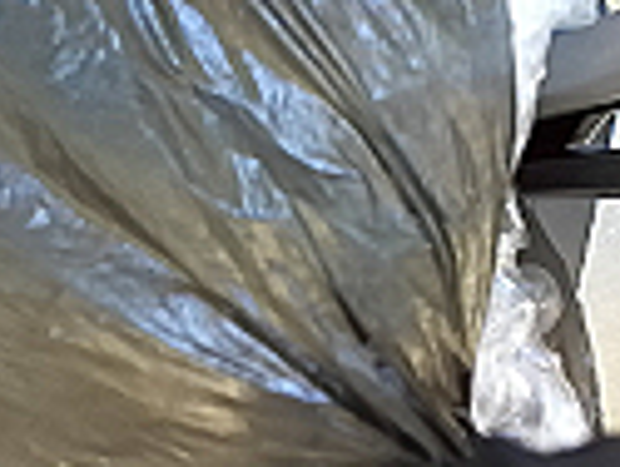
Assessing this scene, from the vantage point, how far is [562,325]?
0.178 meters

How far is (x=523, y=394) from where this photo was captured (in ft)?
0.458

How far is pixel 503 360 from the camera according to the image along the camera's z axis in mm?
141

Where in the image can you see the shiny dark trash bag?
(245, 216)

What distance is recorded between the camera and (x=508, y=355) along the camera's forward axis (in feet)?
0.467

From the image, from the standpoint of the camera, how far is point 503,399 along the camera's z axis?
13.6cm

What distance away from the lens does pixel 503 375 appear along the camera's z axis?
0.456ft

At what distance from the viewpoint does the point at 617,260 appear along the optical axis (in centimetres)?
93.8
